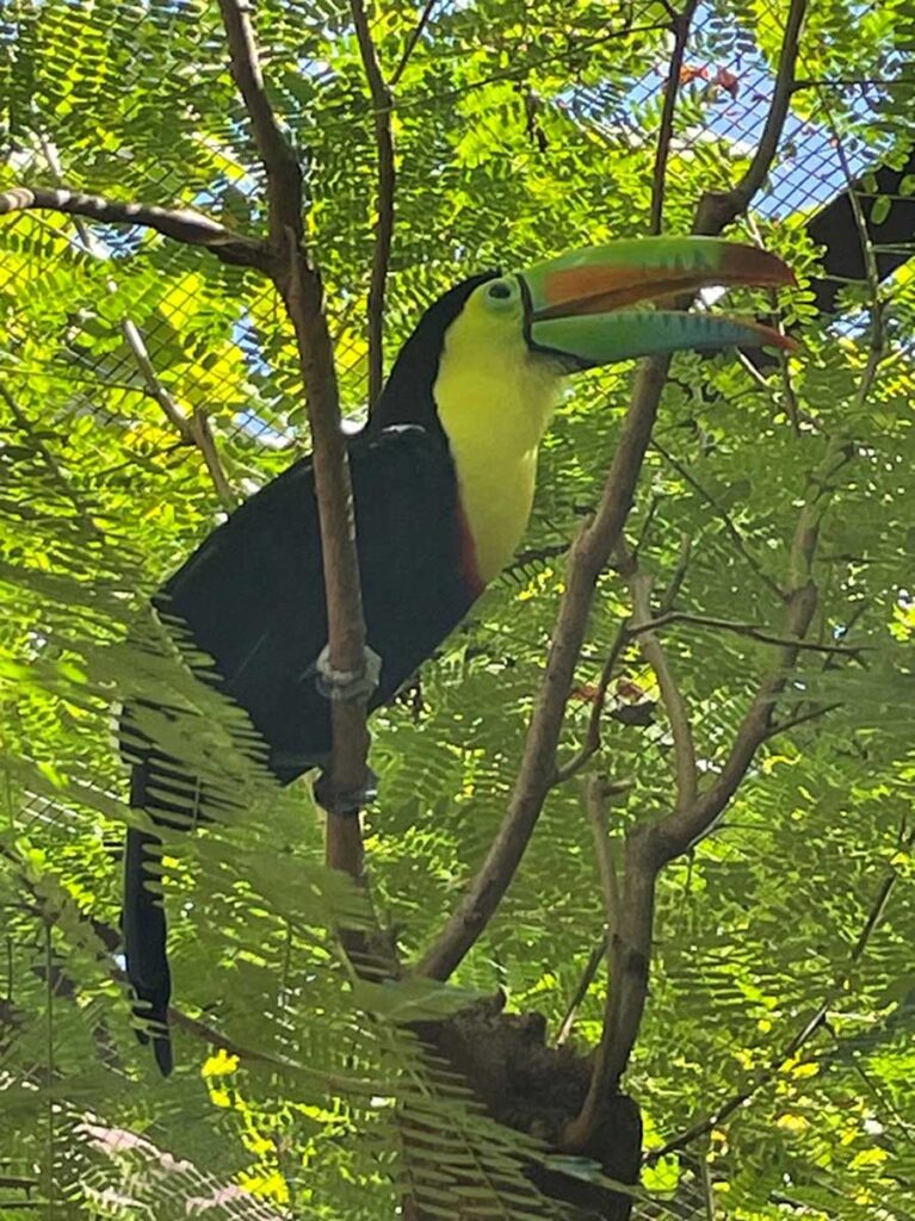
(1) the depth at the toucan? Reply in plain English.
Solution: The z-distance from the camera to the toucan is 4 feet.
